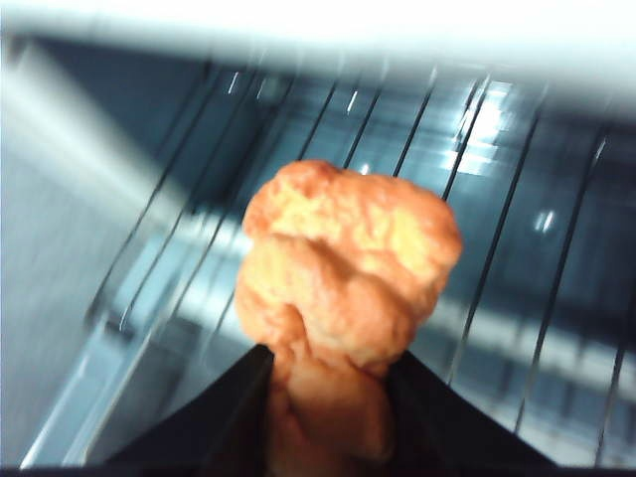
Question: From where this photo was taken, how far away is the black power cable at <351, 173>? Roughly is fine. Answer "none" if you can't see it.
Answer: none

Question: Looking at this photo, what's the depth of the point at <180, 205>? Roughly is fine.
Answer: 10 inches

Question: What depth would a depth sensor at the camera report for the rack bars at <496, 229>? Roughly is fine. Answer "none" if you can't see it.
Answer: 9 inches

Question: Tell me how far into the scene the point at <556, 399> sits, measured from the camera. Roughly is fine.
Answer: 8 inches

